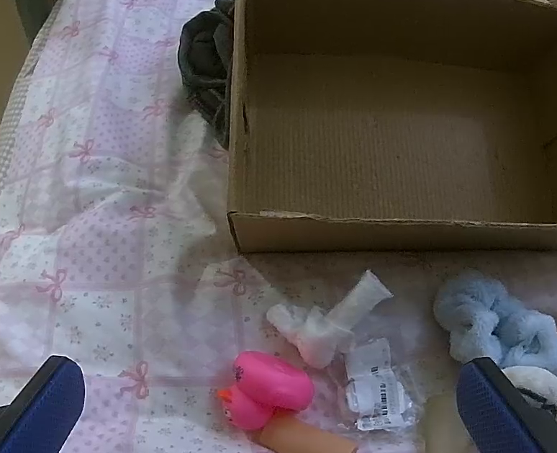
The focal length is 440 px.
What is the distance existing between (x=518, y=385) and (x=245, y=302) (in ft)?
0.553

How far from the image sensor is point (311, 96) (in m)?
0.354

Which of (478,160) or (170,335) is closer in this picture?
(170,335)

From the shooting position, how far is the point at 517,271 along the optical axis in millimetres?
291

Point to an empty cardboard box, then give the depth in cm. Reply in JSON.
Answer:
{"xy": [419, 170], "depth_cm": 33.8}

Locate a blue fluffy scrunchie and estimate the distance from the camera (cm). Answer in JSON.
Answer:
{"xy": [499, 326], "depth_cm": 24.5}

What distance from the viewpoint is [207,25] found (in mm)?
382

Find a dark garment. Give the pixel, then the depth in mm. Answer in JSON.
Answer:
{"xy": [207, 55], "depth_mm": 383}

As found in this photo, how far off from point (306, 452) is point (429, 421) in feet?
0.252

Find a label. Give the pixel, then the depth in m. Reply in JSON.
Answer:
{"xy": [376, 387], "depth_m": 0.241}

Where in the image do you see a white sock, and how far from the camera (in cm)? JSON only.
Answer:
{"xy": [334, 318], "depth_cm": 23.3}

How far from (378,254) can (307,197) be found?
6.9 centimetres

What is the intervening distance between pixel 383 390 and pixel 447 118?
235mm

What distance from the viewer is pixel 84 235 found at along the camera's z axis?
29.0cm

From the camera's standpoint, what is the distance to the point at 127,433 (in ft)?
0.699

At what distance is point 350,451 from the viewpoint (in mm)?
202

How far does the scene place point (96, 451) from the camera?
200mm

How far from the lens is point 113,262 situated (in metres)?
0.283

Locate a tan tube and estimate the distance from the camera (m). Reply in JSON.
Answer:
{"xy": [312, 445], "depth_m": 0.209}

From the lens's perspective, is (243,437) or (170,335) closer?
(243,437)

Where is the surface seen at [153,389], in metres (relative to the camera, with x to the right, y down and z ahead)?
(-0.073, 0.095, 0.240)

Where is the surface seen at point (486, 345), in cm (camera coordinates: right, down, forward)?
(11.8, 6.7, 22.5)

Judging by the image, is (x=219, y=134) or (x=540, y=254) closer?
(x=540, y=254)
